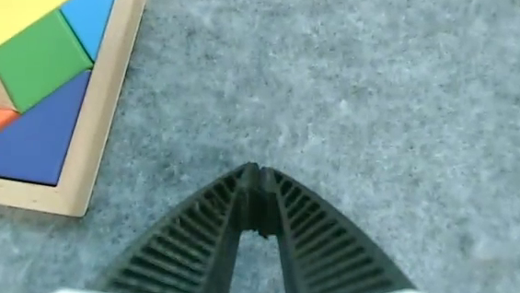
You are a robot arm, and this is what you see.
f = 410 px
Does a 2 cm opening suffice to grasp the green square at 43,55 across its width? nope
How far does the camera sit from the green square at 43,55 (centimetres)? The image puts the green square at 43,55 at a depth of 17.8 cm.
